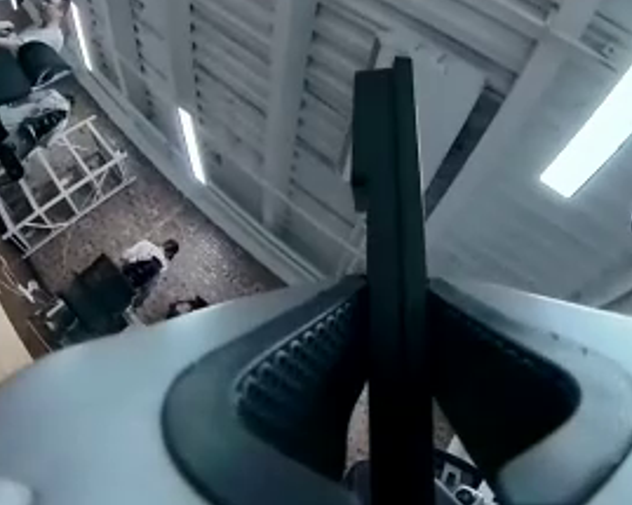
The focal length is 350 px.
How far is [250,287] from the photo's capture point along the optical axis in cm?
482.5

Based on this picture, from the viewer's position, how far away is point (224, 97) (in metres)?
3.975

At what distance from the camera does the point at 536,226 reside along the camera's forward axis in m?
2.454

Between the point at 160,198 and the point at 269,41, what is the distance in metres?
3.068

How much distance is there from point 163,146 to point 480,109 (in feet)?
15.158

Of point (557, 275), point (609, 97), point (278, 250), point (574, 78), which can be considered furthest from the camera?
point (278, 250)

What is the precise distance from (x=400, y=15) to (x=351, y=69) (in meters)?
0.681

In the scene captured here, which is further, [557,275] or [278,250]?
[278,250]

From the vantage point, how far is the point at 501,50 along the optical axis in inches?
65.48

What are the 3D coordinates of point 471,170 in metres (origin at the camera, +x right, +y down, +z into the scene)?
(1.011, -0.494, 2.143)

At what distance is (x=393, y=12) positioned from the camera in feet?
6.277

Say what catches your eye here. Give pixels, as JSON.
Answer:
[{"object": "handset", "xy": [388, 266]}]

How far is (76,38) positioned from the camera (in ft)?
16.230

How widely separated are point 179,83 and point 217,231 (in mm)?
2038

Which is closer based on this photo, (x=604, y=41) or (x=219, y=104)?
(x=604, y=41)

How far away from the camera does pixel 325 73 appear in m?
2.717

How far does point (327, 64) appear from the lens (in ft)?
8.601

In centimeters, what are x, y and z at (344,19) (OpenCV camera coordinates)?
(15.5, -167.3, 219.5)
